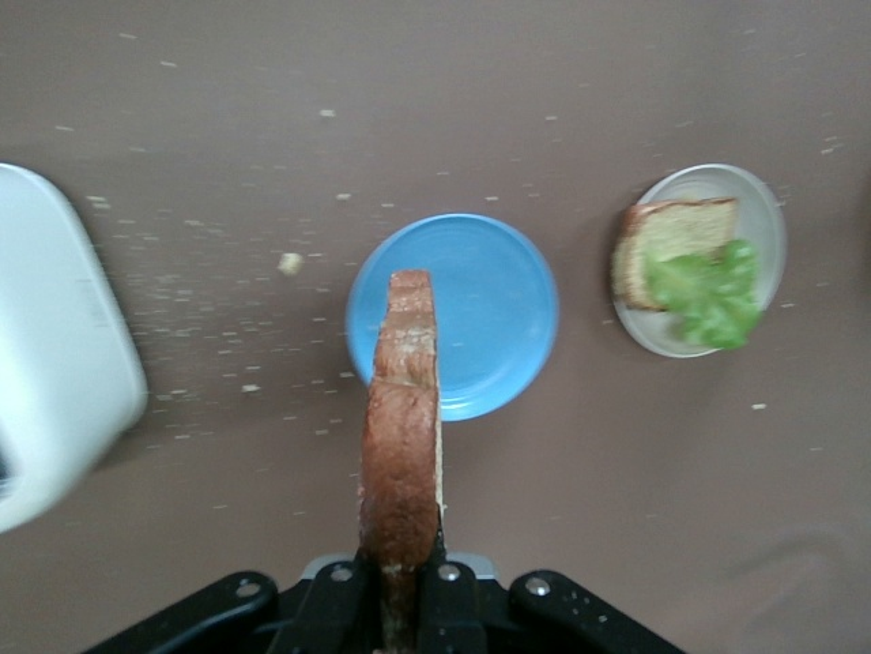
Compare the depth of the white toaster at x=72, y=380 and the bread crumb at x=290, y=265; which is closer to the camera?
the white toaster
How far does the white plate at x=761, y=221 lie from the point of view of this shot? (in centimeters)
about 54.3 centimetres
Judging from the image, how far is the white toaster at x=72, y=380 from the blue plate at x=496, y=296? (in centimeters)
about 34.7 centimetres
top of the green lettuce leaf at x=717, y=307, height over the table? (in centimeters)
about 5.8 centimetres
